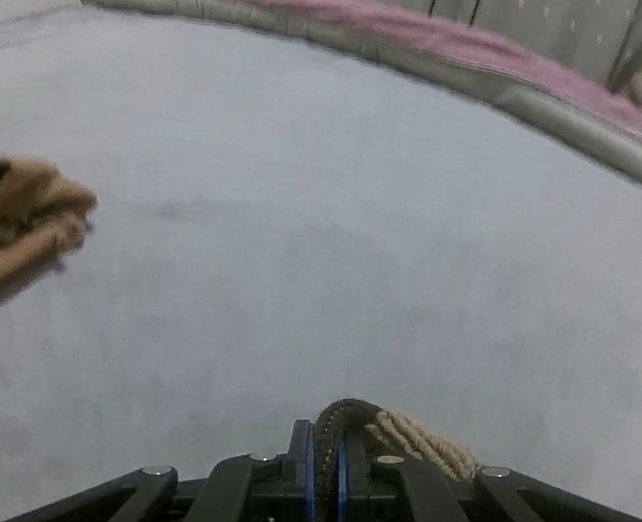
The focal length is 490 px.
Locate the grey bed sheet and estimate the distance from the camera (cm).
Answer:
[289,206], 38.5 cm

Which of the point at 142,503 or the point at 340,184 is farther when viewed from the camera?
the point at 340,184

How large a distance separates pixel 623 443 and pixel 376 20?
887mm

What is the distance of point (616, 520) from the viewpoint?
67 millimetres

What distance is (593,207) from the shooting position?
0.585 meters

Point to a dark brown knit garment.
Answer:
(344, 423)

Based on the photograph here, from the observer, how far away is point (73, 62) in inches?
24.29

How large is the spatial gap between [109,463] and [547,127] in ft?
2.930

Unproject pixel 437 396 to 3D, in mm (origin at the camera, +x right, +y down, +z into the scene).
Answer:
(64, 74, 256)

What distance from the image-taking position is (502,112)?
856mm

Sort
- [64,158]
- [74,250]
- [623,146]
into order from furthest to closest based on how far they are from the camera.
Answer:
[623,146], [64,158], [74,250]

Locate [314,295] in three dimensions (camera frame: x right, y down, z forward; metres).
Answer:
(-0.004, 0.022, 0.303)

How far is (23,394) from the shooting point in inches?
7.65

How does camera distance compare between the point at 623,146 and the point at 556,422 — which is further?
the point at 623,146

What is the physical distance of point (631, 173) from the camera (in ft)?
2.567

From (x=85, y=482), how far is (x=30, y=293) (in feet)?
0.416

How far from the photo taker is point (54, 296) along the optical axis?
25.0cm

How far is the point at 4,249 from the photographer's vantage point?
0.237 metres

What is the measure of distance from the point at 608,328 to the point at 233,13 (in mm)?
936
